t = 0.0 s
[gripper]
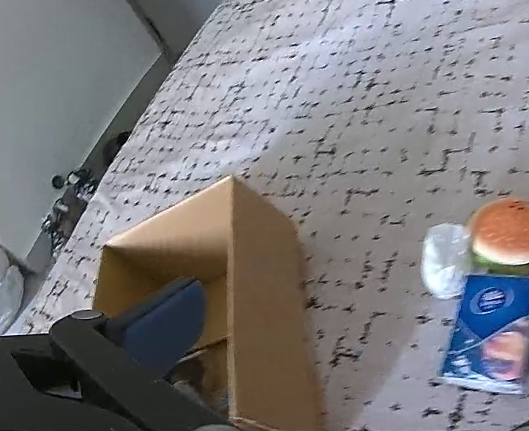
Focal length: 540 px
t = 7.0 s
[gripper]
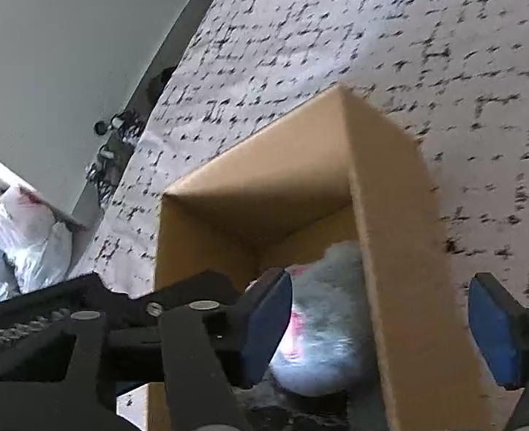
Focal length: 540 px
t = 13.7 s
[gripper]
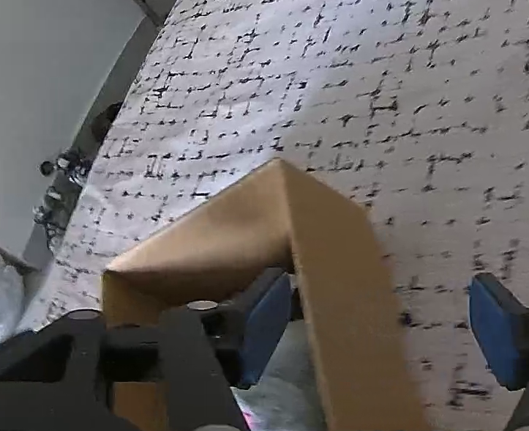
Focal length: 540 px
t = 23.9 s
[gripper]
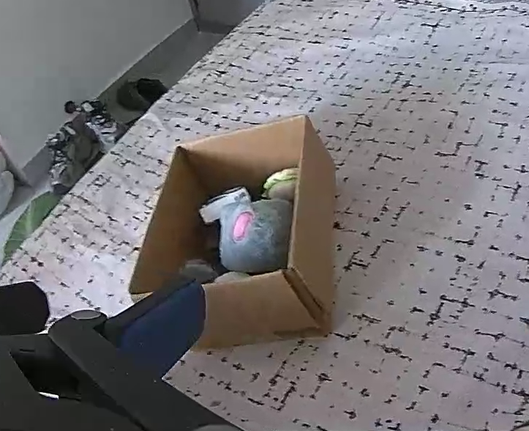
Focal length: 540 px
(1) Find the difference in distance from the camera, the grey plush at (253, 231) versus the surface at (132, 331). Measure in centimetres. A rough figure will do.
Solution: 36 centimetres
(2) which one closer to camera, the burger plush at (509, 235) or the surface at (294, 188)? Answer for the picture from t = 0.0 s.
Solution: the burger plush at (509, 235)
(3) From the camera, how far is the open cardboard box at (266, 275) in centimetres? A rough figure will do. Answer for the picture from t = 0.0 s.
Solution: 38 centimetres
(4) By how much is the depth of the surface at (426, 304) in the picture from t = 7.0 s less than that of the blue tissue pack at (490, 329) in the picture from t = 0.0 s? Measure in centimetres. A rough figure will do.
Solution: 6 centimetres
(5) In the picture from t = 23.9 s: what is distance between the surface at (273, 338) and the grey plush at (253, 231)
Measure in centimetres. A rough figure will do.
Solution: 10 centimetres
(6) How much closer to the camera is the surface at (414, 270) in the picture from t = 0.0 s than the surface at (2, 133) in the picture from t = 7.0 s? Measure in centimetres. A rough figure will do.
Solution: 96 centimetres
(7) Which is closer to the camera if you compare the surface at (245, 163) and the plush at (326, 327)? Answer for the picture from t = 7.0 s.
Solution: the plush at (326, 327)
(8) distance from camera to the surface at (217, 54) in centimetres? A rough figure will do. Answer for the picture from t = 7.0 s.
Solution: 60 centimetres
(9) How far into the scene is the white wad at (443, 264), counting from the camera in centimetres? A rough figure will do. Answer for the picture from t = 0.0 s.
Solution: 33 centimetres
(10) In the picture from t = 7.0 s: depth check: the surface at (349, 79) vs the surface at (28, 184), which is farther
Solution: the surface at (28, 184)
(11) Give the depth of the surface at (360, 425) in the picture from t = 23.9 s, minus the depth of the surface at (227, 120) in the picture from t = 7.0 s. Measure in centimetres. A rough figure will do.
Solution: -14 centimetres
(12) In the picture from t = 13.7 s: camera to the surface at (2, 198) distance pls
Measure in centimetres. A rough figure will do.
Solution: 140 centimetres
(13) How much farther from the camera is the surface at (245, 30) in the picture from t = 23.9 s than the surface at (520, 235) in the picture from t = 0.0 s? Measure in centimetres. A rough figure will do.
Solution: 59 centimetres
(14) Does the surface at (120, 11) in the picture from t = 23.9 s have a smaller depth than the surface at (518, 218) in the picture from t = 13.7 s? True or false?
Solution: false
